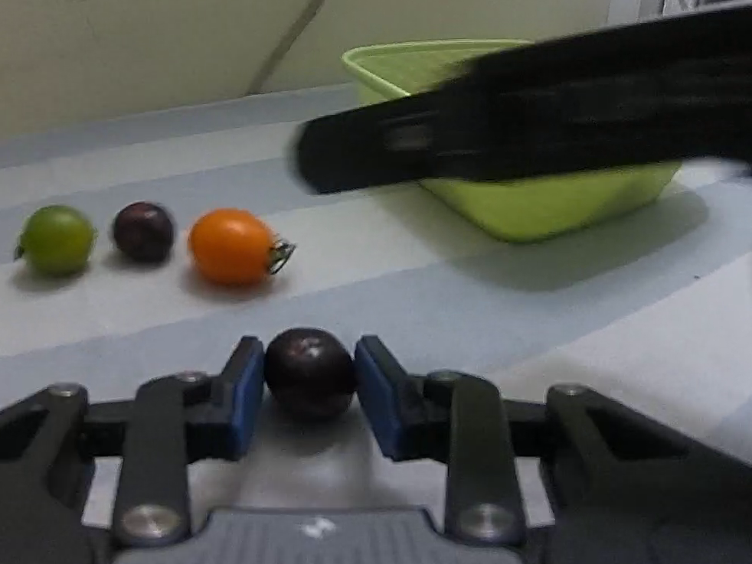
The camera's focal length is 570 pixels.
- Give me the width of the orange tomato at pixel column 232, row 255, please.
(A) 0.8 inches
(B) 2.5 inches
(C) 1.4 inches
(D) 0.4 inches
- C
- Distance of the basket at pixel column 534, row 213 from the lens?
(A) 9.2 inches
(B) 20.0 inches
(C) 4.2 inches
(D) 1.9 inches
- A
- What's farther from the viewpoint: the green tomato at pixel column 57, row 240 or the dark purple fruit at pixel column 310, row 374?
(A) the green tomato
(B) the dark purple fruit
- A
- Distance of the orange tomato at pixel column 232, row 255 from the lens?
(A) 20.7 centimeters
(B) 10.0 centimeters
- A
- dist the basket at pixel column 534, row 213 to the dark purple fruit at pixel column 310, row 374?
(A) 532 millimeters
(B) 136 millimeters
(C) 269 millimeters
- B
